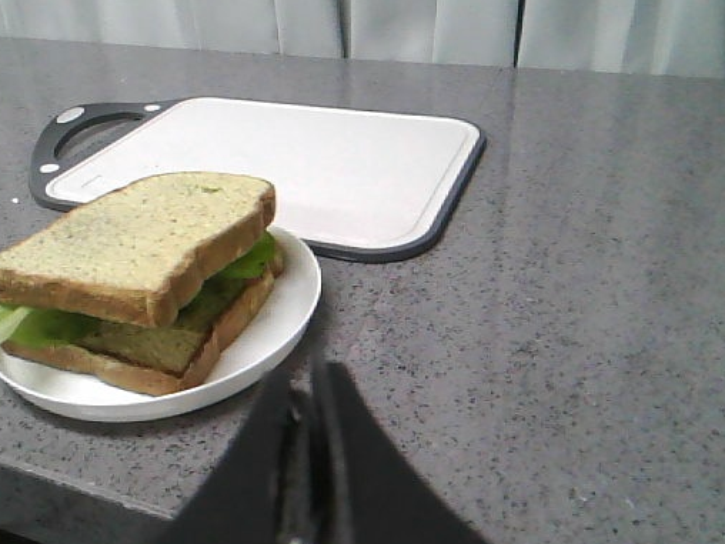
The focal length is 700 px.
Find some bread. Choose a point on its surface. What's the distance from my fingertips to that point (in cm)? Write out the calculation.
Where the fingertips would meet: pixel (312, 421), depth ~ 11.7 cm
Bread: pixel (116, 260), depth ~ 32.6 cm
Ahead = object depth - fingertip depth = 32.6 - 11.7 = 20.9 cm
Right of the fingertips ~ -8.5 cm
Down from the fingertips ~ -1.7 cm
Distance = sqrt(ahead**2 + right**2 + down**2) = sqrt(20.9**2 + (-8.5)**2 + (-1.7)**2) = 22.6 cm
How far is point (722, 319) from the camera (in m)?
0.371
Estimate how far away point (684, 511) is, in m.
0.271
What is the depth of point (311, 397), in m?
0.103
